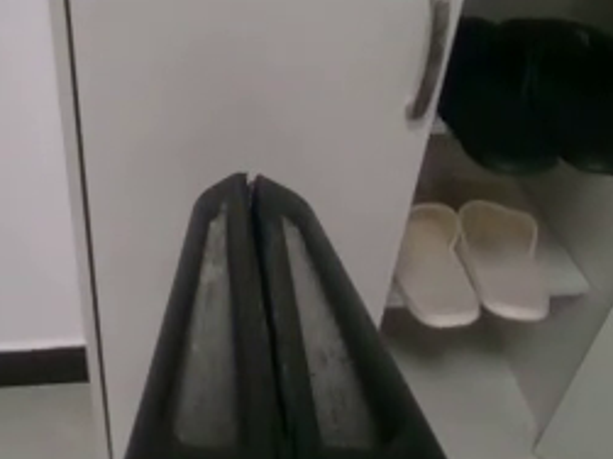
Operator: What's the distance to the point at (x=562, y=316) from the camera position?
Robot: 895 mm
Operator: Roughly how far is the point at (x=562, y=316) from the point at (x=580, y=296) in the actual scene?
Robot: 42 mm
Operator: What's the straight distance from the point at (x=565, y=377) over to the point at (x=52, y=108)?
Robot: 603 mm
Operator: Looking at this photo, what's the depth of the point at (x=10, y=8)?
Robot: 721 mm
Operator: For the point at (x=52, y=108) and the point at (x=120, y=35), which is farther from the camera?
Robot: The point at (x=52, y=108)
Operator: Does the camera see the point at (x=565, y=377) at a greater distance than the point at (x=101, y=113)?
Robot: Yes
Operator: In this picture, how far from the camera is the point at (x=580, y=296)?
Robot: 861 mm
